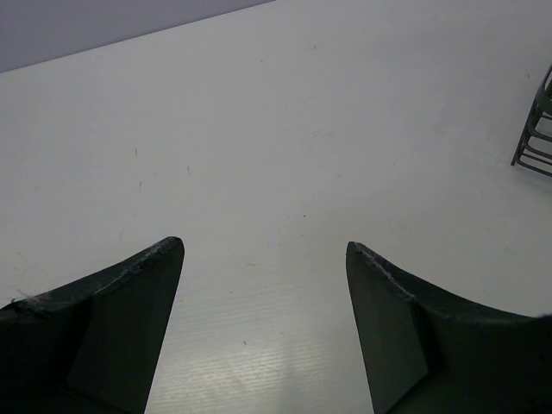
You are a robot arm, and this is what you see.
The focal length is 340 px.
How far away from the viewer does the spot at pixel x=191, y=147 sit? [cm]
about 43.8 centimetres

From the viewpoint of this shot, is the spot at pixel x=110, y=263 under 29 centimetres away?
nope

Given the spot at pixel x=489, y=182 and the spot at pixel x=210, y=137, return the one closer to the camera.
the spot at pixel x=489, y=182

